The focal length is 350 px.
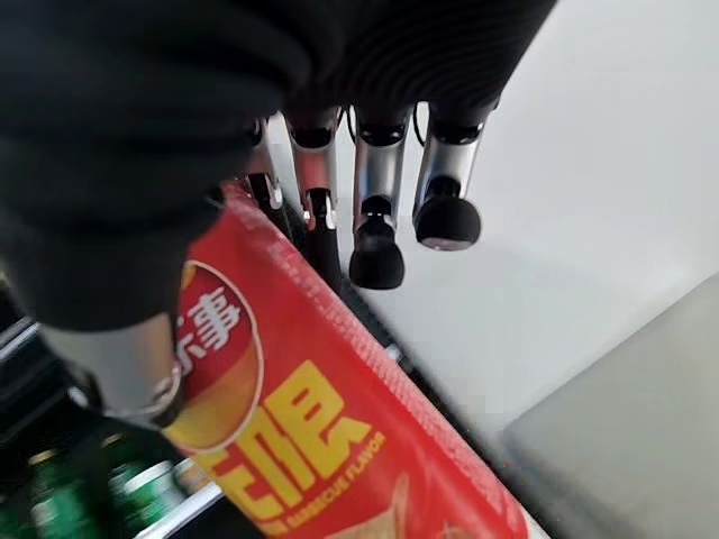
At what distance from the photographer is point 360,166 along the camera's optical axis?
0.458 ft

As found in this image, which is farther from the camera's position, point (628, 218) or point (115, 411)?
point (628, 218)

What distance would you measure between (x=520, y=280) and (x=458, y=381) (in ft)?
0.80

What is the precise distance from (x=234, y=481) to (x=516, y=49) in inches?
4.91

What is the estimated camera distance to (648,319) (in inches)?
24.79

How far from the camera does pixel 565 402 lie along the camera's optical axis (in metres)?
0.60

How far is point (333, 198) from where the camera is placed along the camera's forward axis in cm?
15.8

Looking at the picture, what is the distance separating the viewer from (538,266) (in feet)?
2.37

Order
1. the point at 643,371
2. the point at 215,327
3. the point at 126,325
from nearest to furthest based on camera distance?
the point at 126,325 → the point at 215,327 → the point at 643,371

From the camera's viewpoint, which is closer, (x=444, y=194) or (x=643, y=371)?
(x=444, y=194)

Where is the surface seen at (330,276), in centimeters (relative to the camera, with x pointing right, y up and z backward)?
(-0.5, 0.5, -16.7)

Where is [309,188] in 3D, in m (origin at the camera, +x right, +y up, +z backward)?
(-0.014, 0.043, -0.152)

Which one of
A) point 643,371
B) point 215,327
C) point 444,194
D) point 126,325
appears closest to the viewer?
point 126,325

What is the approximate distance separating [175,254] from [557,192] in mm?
846

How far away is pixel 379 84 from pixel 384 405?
0.09 metres

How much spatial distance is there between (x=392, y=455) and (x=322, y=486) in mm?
21

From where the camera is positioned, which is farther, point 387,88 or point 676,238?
point 676,238

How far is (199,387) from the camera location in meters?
0.09

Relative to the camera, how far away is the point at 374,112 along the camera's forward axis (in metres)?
0.12

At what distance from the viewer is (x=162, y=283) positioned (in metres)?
0.06

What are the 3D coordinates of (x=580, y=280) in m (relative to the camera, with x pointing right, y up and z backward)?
(0.460, 0.013, -0.688)

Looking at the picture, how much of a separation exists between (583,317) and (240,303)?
750mm

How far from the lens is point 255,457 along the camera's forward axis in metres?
0.10
